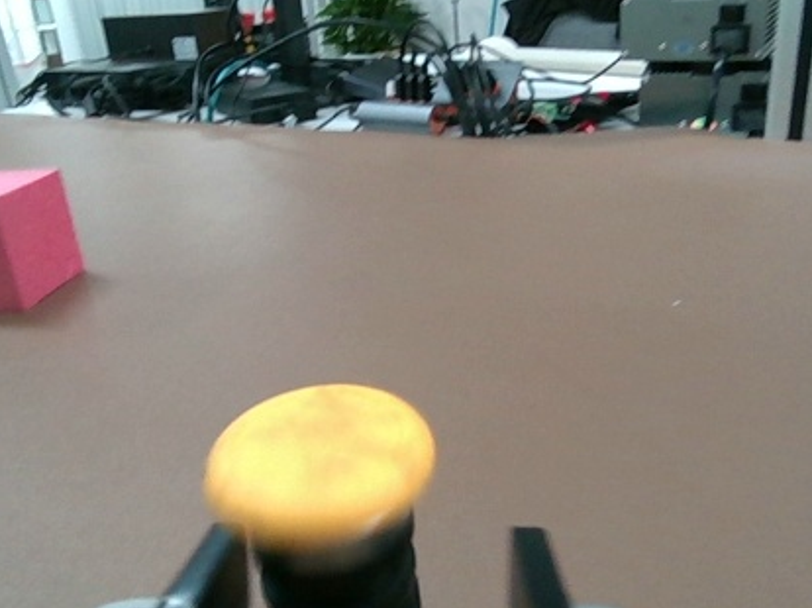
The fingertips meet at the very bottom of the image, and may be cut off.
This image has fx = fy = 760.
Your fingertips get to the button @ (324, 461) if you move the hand 0.6 cm left, 4.0 cm up and 3.6 cm back.
